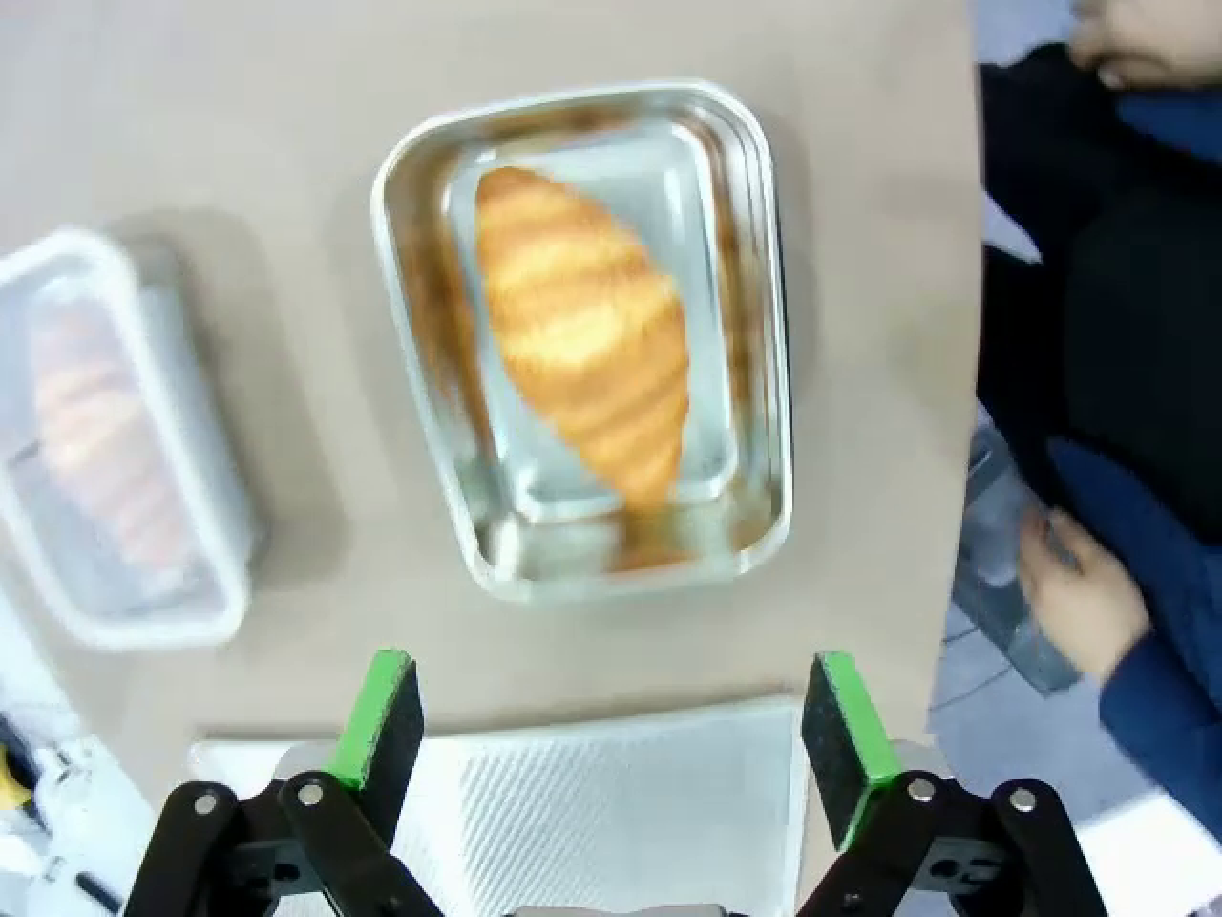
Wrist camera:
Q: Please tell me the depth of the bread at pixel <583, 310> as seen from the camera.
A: 9.1 in
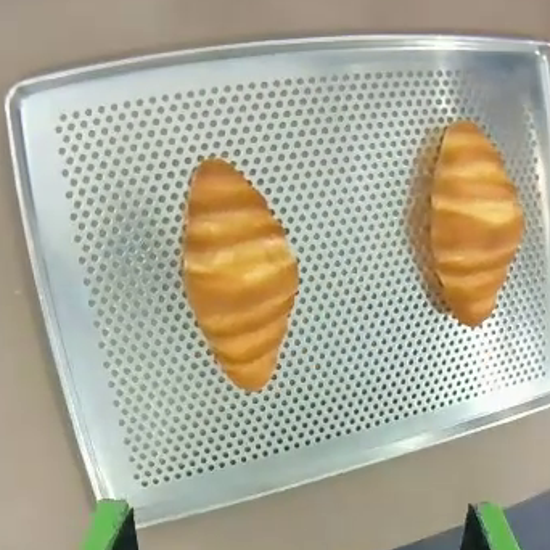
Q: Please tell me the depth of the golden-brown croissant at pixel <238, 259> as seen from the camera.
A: 13.1 in
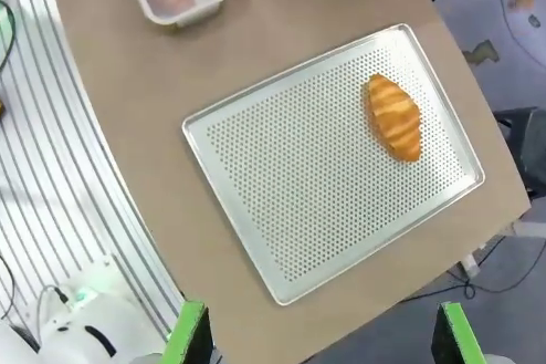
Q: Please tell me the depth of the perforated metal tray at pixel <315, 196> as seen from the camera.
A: 23.5 in
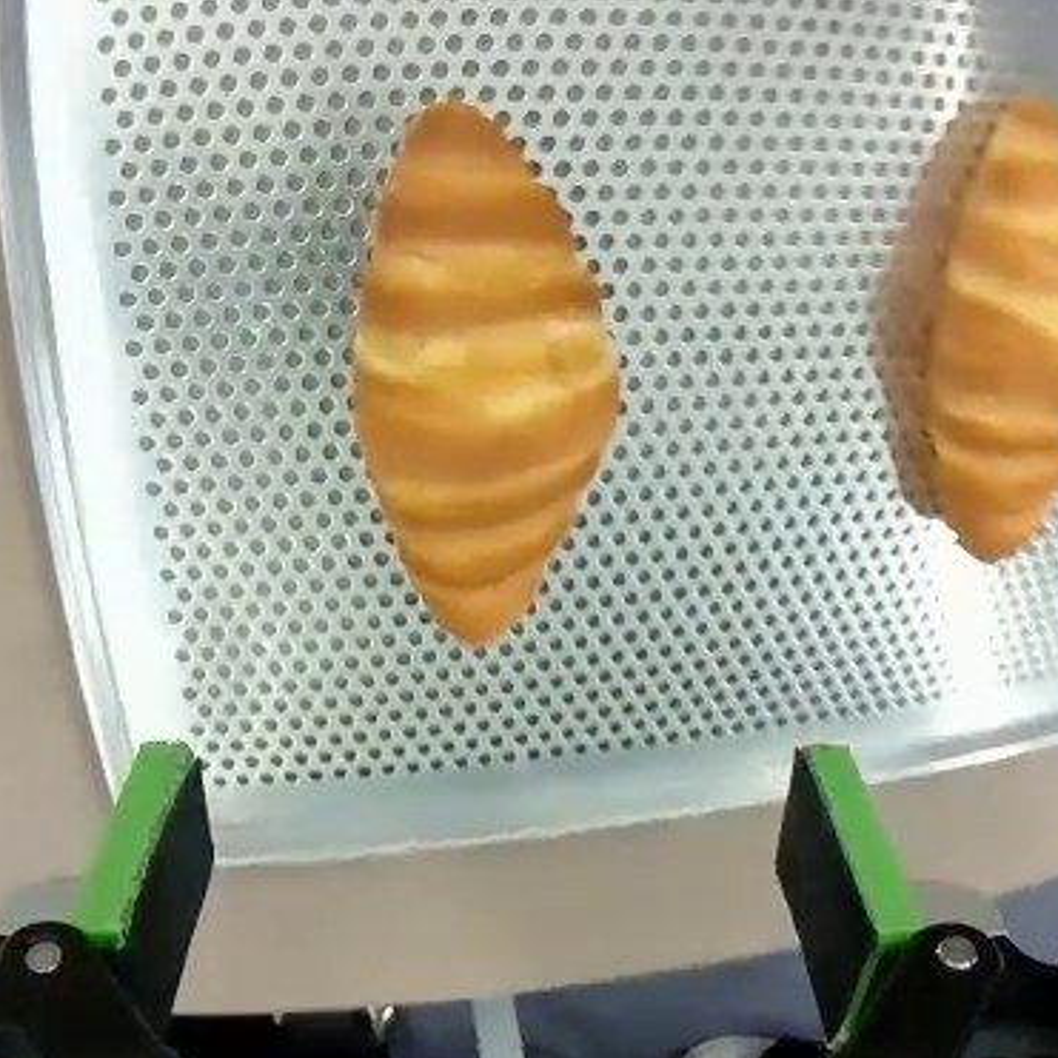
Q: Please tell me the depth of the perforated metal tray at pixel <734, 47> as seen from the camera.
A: 10.7 in
